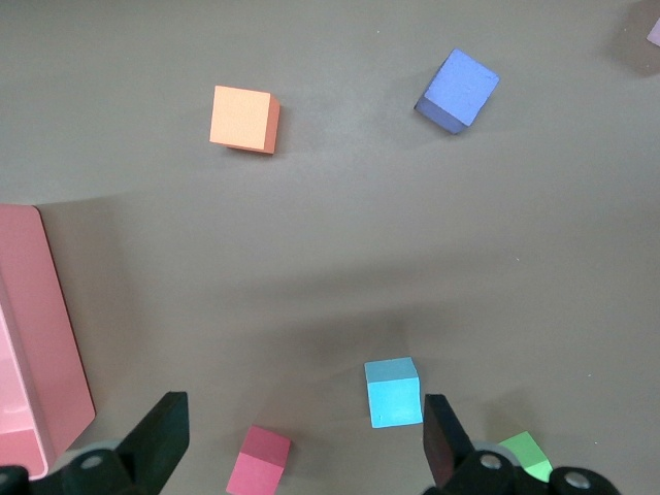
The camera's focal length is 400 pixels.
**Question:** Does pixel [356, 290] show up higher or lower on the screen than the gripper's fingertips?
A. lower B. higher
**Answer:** B

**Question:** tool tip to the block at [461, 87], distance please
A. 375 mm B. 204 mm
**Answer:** A

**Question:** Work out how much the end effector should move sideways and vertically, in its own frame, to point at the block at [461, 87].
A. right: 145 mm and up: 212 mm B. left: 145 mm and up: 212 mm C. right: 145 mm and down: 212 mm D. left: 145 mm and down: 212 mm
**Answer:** A

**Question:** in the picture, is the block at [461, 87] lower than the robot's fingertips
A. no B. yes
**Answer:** A

